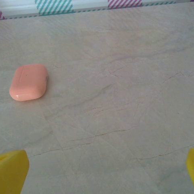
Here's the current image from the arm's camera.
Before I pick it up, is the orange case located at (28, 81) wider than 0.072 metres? No
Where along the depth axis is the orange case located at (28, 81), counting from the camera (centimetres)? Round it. In this image, the depth of the orange case located at (28, 81) is roughly 20 centimetres.
